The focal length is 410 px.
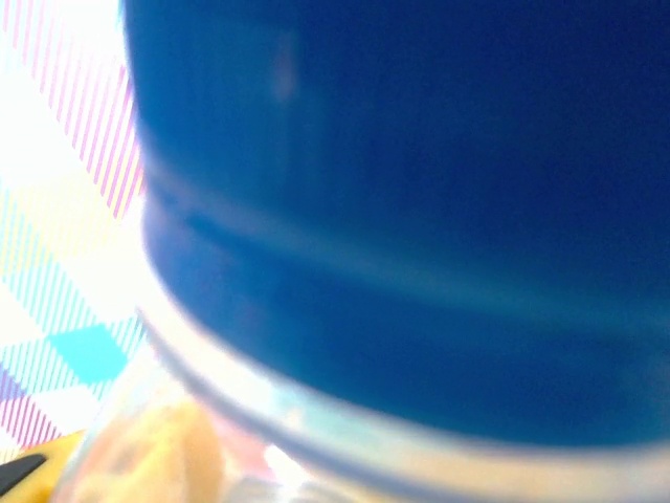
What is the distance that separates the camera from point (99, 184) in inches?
15.84

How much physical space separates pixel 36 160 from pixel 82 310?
17.9 centimetres

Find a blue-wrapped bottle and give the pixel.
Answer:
[419, 210]

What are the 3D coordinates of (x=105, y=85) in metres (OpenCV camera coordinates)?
(-0.196, -0.146, 0.355)

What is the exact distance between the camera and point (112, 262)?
1.458ft

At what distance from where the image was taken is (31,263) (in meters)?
0.45

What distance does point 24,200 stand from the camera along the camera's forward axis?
0.42m

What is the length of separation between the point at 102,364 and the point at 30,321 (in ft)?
0.32

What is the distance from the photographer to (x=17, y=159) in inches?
15.57

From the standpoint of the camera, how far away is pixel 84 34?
0.34 meters

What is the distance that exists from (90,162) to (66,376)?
0.31 meters

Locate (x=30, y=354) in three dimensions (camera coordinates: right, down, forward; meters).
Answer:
(-0.383, 0.130, 0.521)

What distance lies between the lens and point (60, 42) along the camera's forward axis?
1.118 feet

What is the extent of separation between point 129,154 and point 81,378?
0.33m

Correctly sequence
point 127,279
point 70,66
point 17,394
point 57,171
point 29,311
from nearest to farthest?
point 70,66, point 57,171, point 127,279, point 29,311, point 17,394

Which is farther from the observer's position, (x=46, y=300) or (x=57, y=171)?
(x=46, y=300)

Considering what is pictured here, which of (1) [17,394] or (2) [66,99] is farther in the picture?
(1) [17,394]

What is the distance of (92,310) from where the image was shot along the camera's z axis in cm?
48.0
